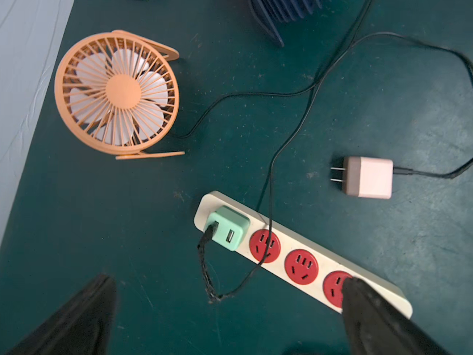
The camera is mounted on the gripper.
| vertical aim offset for the orange fan, gripper frame | Up 3.0 centimetres |
| TCP to the orange fan along tool axis | 20.9 centimetres |
| sideways alignment to the orange fan | Left 12.5 centimetres |
| L/R of the cream power strip w.r.t. gripper | Right |
| the mint-green plug adapter from gripper fingertips | 15.6 centimetres |
